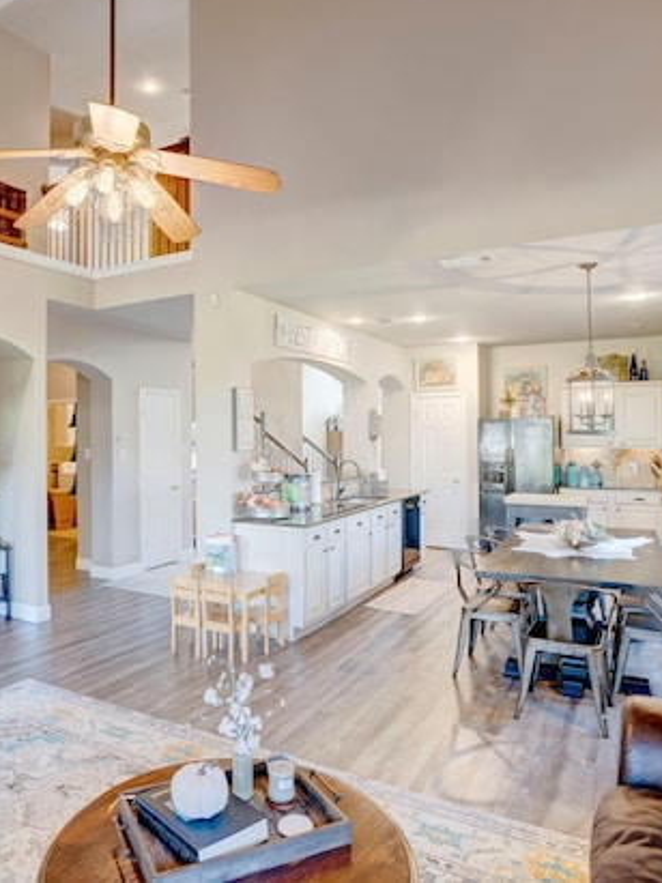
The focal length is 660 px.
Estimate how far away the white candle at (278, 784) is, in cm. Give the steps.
Edges: (280, 756), (280, 805)
Real span: about 14.3 cm
Span in the image = 805 - 756 = 49 px
Distance = focal length * real span / span in the image = 660 * 14.3 / 49 = 192.6 cm
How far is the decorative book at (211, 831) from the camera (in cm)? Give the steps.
Edges: (139, 820), (268, 837)
Real span: about 34.8 cm
Span in the image = sqrt((268 - 139)^2 + (837 - 820)^2) = 130 px
Distance = focal length * real span / span in the image = 660 * 34.8 / 130 = 176.7 cm
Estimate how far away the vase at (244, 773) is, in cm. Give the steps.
Edges: (243, 752), (242, 800)
Real span: about 14.3 cm
Span in the image = sqrt((243 - 242)^2 + (800 - 752)^2) = 48 px
Distance = focal length * real span / span in the image = 660 * 14.3 / 48 = 196.6 cm
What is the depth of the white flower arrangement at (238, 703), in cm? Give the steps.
Edges: (245, 667), (245, 754)
Real span: about 25.5 cm
Span in the image = 754 - 667 = 87 px
Distance = focal length * real span / span in the image = 660 * 25.5 / 87 = 193.4 cm
